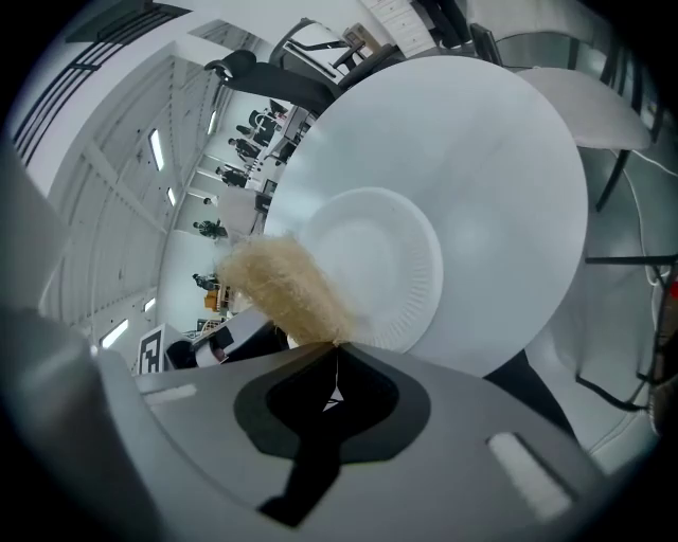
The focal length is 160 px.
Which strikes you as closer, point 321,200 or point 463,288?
point 463,288

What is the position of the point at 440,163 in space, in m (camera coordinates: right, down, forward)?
(0.080, -0.081, 0.103)

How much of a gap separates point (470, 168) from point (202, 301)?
710.1cm

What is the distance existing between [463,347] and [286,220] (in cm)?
31.9

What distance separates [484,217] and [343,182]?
0.16m

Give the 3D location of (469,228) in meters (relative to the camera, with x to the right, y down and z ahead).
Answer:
(0.083, -0.024, 0.084)

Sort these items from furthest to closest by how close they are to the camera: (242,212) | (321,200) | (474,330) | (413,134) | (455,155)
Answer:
(242,212), (321,200), (413,134), (455,155), (474,330)

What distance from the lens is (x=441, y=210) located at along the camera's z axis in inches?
3.90

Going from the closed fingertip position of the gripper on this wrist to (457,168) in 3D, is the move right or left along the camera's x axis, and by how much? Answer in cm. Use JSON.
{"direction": "right", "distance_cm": 9.4}

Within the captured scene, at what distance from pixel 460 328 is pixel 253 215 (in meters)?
1.14

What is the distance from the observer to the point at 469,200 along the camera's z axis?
0.09m

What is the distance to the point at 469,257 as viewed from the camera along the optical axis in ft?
0.27

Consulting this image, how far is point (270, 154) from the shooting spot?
5.882 feet

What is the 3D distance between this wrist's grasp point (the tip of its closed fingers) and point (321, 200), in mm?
188

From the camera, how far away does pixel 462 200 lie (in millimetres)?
89

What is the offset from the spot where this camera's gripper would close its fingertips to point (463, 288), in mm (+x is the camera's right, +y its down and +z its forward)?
(82, -39, -24)

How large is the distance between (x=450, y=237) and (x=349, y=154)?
0.18 m

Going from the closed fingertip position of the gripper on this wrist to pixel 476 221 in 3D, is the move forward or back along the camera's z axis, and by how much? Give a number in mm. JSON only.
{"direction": "back", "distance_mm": 25}

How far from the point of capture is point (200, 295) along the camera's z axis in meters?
4.76

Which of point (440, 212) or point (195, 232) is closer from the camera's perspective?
point (440, 212)

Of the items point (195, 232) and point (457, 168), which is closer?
point (457, 168)

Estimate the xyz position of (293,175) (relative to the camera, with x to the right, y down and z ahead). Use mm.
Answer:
(-99, -200, 321)

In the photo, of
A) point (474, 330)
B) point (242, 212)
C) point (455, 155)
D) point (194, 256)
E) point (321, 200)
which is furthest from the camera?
point (194, 256)

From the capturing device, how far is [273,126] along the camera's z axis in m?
1.56

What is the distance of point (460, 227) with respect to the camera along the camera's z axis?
8.8 cm

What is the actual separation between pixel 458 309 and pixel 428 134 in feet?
0.49

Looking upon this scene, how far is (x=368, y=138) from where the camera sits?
0.561 ft
